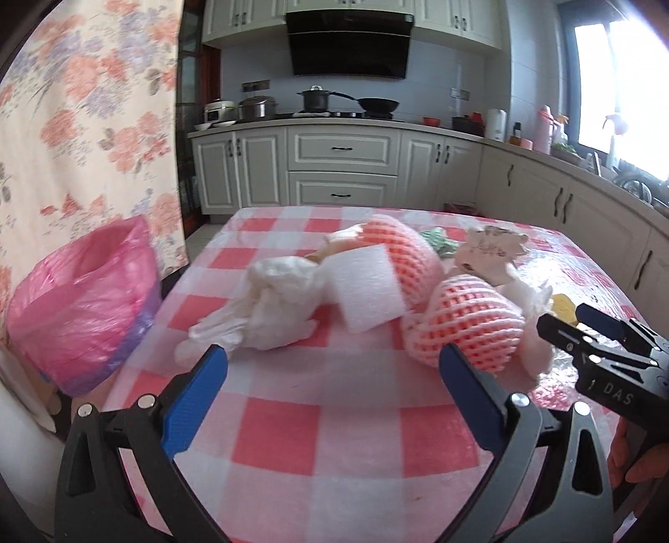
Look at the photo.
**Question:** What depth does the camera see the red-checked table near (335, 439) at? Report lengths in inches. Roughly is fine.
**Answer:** 6

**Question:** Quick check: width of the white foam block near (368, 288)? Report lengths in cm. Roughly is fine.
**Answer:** 6

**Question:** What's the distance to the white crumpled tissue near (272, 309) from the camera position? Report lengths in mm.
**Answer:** 195

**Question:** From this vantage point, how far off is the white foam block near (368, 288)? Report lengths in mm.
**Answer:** 195

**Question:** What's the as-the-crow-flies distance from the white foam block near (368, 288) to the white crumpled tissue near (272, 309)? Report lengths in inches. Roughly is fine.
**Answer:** 3

